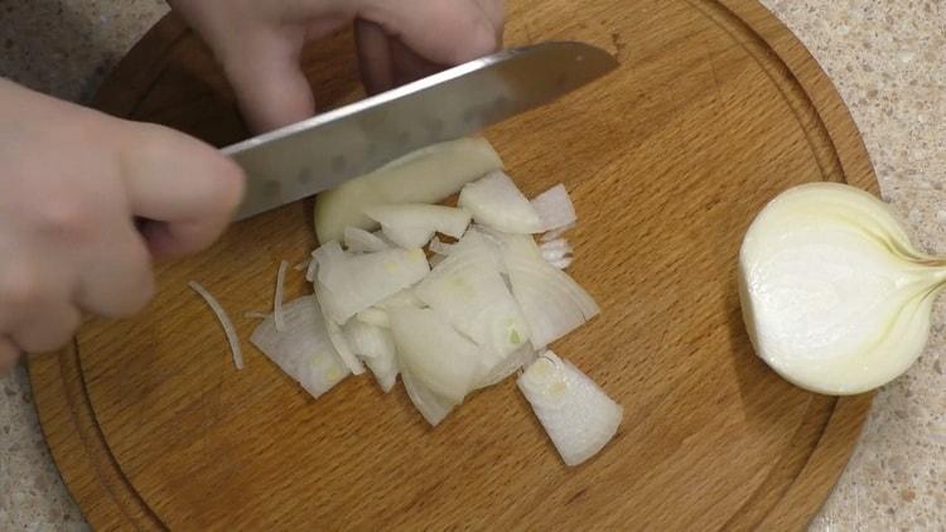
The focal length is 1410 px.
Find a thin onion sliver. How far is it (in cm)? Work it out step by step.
Location: (222, 322)
Edge pixels: (196, 281), (242, 368)
Size in pixels = √((242 − 196)² + (368 − 281)²) = 98 px
Real size ≈ 3.8 cm
Distance = focal length × real size / size in pixels = 1410 × 3.8 / 98 = 54.7 cm
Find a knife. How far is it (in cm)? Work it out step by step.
Location: (408, 121)
Edge pixels: (249, 178), (601, 49)
Size in pixels = √((601 − 249)² + (178 − 49)²) = 375 px
Real size ≈ 13.7 cm
Distance = focal length × real size / size in pixels = 1410 × 13.7 / 375 = 51.5 cm
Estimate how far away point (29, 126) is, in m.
0.405
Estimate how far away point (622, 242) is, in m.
0.552
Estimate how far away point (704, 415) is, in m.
0.531
